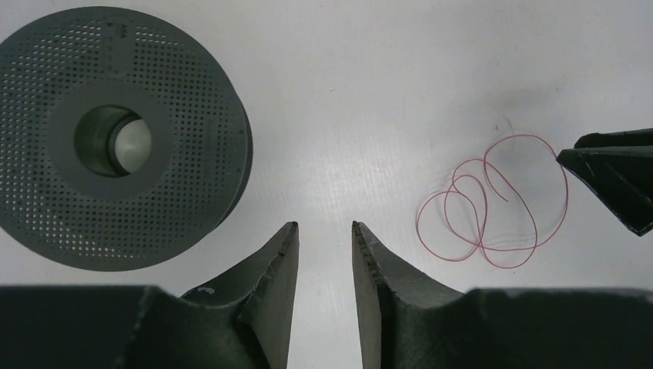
| the surface at (382, 31) vs the surface at (613, 141) nearer | the surface at (613, 141) |
| dist the dark grey perforated round spool @ (116, 138) to the surface at (430, 270) | 343 millimetres |
| closer to camera (the surface at (28, 221) vs the surface at (226, 241)) | the surface at (28, 221) |
